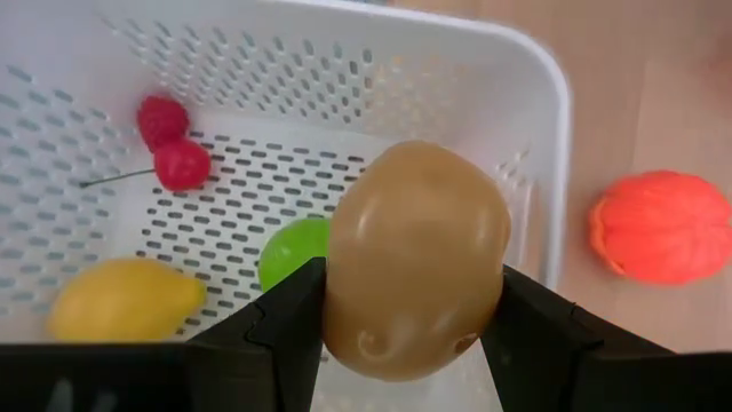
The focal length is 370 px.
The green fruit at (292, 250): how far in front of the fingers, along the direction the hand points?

3.1 cm

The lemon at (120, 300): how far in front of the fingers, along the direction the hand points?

2.6 cm

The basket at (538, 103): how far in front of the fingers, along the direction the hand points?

2.9 cm

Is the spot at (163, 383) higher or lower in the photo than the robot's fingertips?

lower

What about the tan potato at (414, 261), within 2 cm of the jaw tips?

nope

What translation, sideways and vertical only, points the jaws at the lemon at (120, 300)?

left by 10.8 cm and down by 2.7 cm

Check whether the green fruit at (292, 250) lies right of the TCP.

nope

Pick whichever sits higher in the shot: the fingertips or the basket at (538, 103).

the basket at (538, 103)

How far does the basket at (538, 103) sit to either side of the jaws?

right by 4.5 cm

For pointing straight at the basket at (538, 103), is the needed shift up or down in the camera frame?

up

